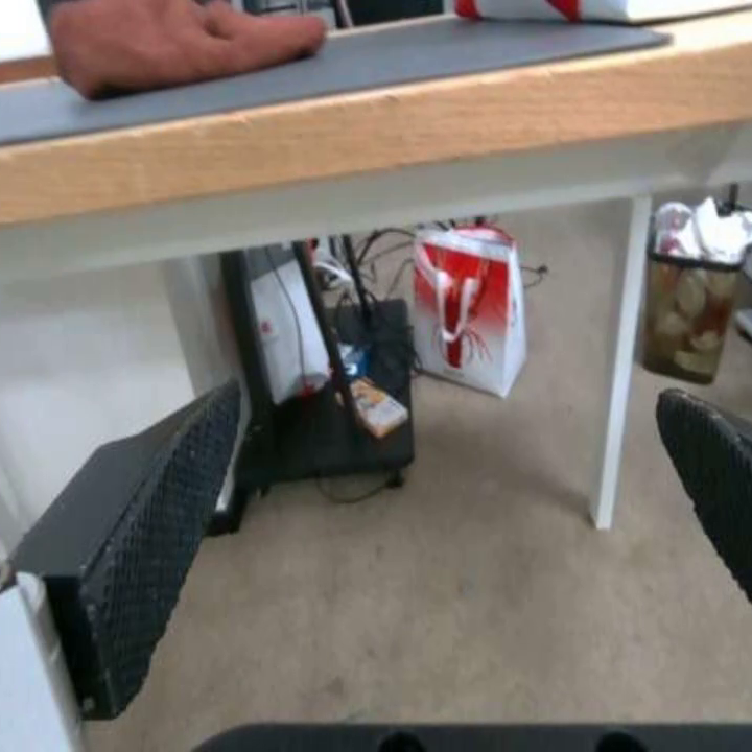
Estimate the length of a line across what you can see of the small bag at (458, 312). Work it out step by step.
Physical size ≈ 30.3 cm
Endpoints: (413, 314), (523, 310)
Size in pixels = √((523 − 413)² + (314 − 310)²) = 110 px
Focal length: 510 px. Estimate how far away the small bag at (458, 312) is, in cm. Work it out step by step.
Distance from the camera = focal length × physical size / size in pixels = 510 × 30.3 / 110 = 140.5 cm
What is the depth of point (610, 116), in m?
0.20
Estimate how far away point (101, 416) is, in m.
1.01
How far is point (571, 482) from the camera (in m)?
1.11
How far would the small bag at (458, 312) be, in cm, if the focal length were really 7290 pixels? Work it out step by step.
Distance from the camera = focal length × physical size / size in pixels = 7290 × 30.3 / 110 = 2008.1 cm
